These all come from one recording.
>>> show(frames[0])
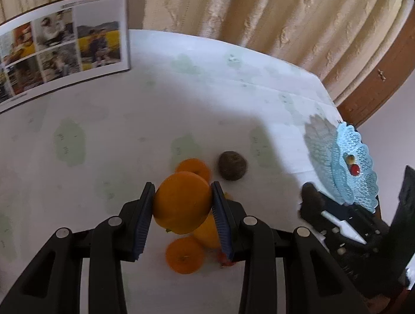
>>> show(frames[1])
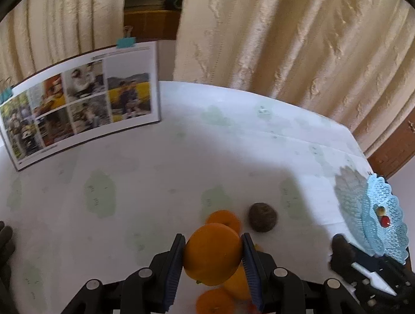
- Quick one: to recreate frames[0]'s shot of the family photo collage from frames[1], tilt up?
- No
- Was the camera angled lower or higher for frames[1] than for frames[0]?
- Higher
